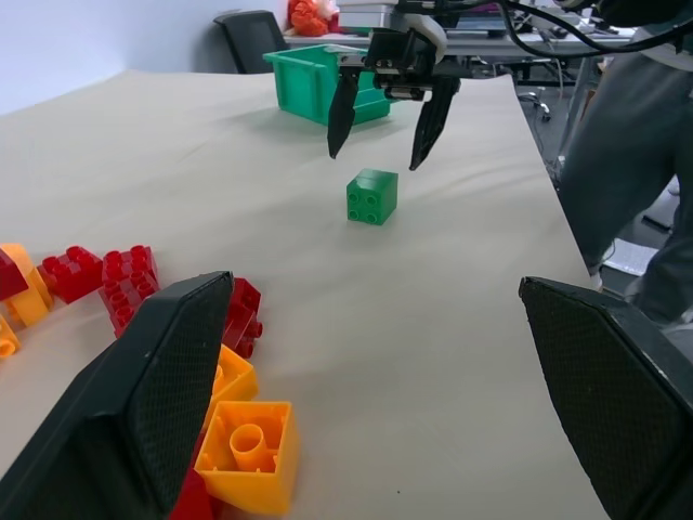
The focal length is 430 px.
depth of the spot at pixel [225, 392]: 18.3 cm
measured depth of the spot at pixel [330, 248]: 33.4 cm
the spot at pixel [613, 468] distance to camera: 6.9 cm
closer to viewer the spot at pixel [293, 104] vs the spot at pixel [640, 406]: the spot at pixel [640, 406]
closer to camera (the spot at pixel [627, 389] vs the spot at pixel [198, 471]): the spot at pixel [627, 389]
